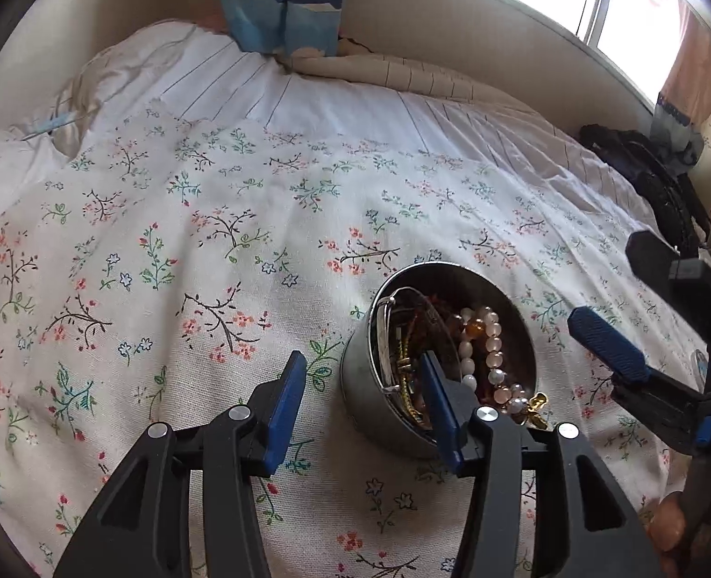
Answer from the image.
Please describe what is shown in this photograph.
A metal cup holding beaded jewellery and other trinkets lies on its side on a floral-patterned fabric, with black and blue gripper fingers in the foreground.
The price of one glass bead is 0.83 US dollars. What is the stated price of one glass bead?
The stated price of one glass bead is 0.83 US dollars.
Along the camera's depth axis, how much farther is the floral bedspread @ 175,262 than point 446,397?
9.3 cm
Work out which of point 311,418 and point 377,229 is closer to the camera.
Point 311,418
Point 415,223 and point 306,402: which is further from the camera?
Point 415,223
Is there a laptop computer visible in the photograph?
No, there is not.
Along the viewing direction, how far away is the point @ 535,404?
11.1 cm
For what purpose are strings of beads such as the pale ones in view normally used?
They are normally worn as jewellery.
